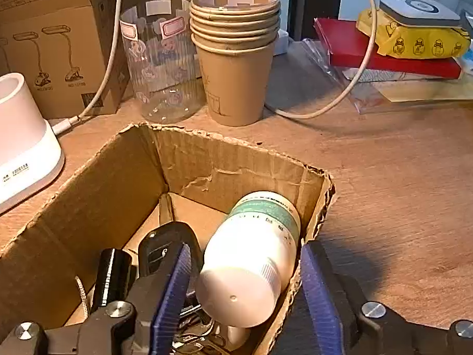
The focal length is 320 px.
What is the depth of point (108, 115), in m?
0.31
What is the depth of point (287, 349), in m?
0.16
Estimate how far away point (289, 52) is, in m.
0.40
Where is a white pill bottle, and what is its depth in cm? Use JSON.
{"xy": [250, 252], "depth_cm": 12.5}
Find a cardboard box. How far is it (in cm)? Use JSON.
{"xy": [109, 200], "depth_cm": 18.6}
